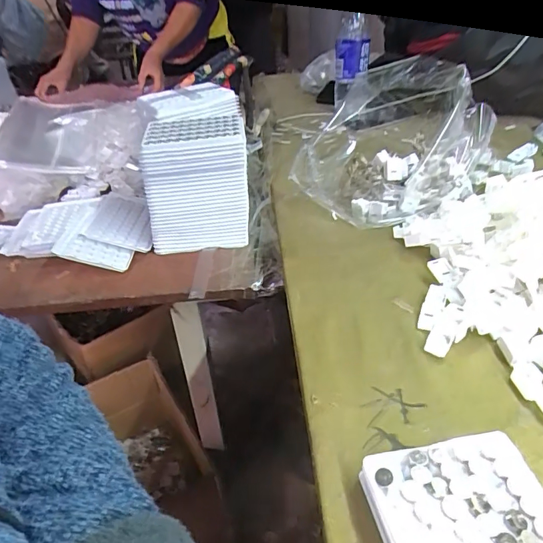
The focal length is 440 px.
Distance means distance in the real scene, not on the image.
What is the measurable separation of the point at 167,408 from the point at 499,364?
0.866 m

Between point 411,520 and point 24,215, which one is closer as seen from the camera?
point 411,520

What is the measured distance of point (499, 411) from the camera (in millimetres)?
319

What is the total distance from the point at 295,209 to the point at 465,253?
225 mm

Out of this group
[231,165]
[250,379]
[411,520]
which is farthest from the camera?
[250,379]

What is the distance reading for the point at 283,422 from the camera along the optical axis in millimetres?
1012

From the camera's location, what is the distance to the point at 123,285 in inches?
21.27

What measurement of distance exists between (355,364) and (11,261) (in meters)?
0.495

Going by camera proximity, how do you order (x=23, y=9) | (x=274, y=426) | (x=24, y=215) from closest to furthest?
(x=24, y=215) < (x=274, y=426) < (x=23, y=9)

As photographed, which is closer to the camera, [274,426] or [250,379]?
[274,426]

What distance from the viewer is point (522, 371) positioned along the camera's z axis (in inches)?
13.39

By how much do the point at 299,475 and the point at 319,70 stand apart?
973 millimetres

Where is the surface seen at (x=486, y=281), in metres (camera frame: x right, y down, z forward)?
(0.198, 0.009, 0.408)

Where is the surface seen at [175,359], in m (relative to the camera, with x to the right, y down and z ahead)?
(-0.237, 0.219, 1.097)

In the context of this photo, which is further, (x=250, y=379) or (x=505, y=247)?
(x=250, y=379)

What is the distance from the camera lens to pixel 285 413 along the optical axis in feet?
3.349

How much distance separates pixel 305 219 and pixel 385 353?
24.2 cm

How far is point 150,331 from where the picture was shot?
108.8 cm

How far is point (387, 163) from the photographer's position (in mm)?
543

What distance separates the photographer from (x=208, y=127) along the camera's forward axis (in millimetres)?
573

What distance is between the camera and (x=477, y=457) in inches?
10.62

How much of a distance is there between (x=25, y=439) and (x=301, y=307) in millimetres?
250

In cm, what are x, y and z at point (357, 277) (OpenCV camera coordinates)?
(9.0, 0.6, 46.4)
